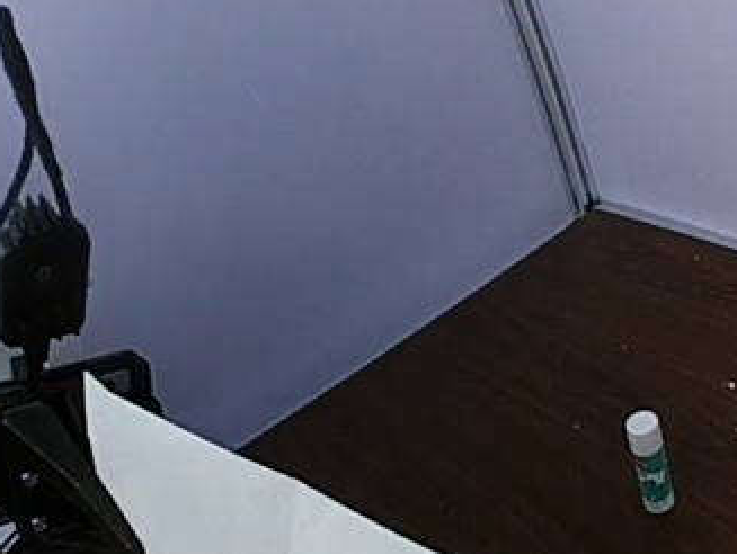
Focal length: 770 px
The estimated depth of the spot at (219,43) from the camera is 75.2 cm.
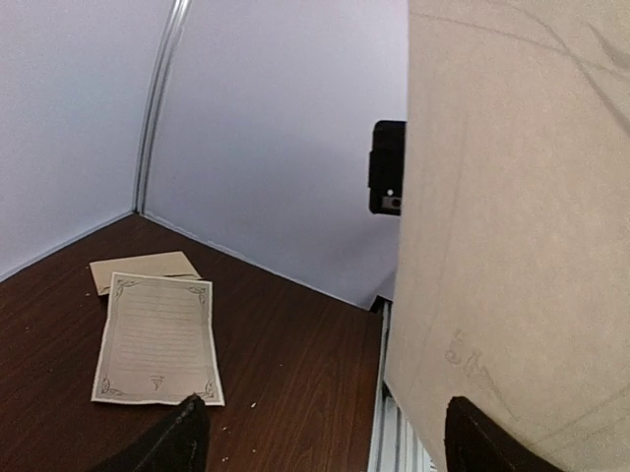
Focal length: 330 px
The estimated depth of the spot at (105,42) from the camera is 49.0 cm.
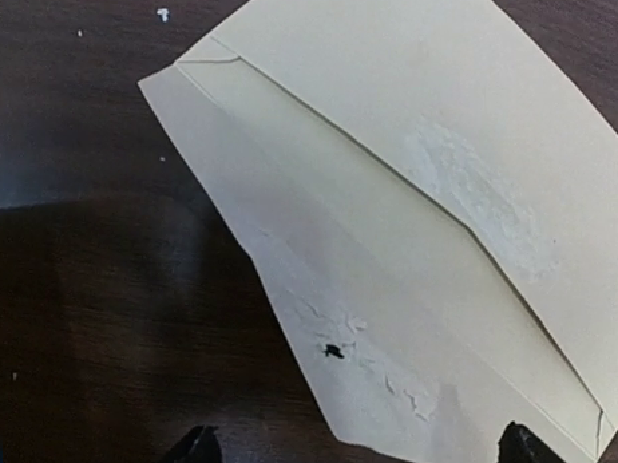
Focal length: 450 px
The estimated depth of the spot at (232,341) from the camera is 13.8 cm.
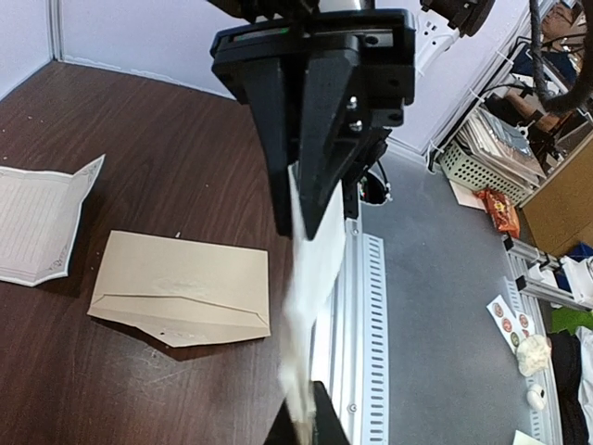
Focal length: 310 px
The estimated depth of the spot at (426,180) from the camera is 68.3 cm.
